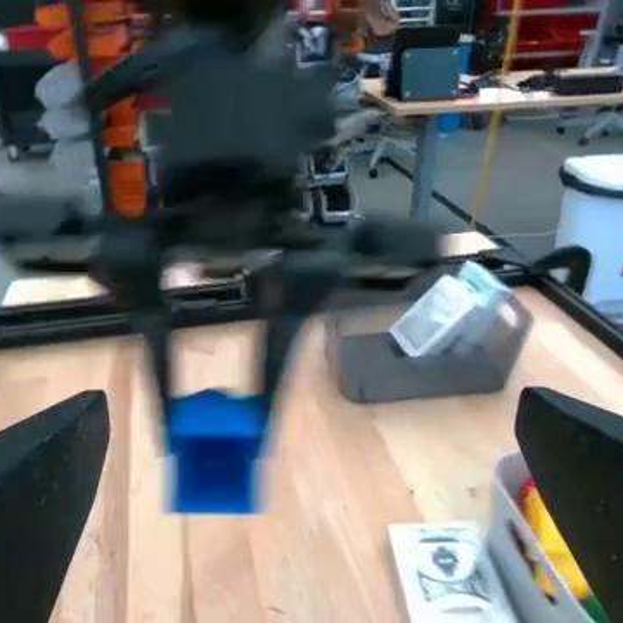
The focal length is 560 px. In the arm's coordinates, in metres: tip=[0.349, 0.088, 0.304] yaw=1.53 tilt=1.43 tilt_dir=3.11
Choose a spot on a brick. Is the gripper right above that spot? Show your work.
Brick: pixel (215, 450)
Going straight down, the gripper lands: below the picture
Gap right in the picture ≈ -0.033 m
Gap up in the picture ≈ 0.065 m
Picture right, in the arm's axes = (cos(yaw), sin(yaw)) = (cos(1.53), sin(1.53)) = (0.041, 0.999)
Picture up, in the arm's axes = (-sin(yaw), cos(yaw)) = (-0.999, 0.041)
Move = gap right * picture right + gap up * picture up = -0.033 * (0.041, 0.999) + 0.065 * (-0.999, 0.041) = (-0.066, -0.030) m
New position = tip + move = (0.349, 0.088) + (-0.066, -0.030) = (0.283, 0.058) m
Length of the move = sqrt((-0.066)^2 + (-0.030)^2) = 0.072 m
Lined up (within 0.02 m)? 0.072 >= 0.02, so no
